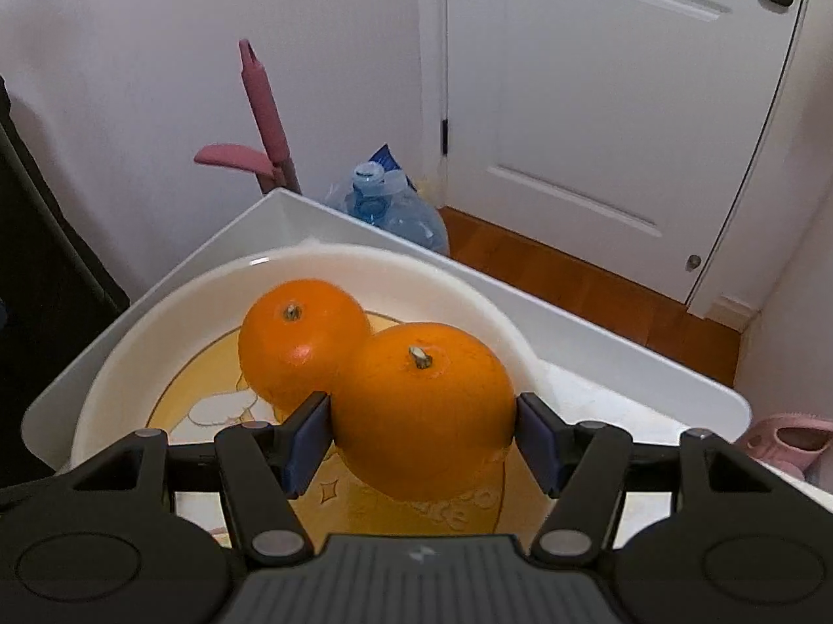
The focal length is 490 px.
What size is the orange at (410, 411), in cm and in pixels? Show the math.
Actual size ≈ 5.0 cm
Endpoints: (331, 411), (515, 411)
Size in the image = 515 − 331 = 184 px
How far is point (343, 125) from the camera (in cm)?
101.6
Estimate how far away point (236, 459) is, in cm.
8.2
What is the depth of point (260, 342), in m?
0.19
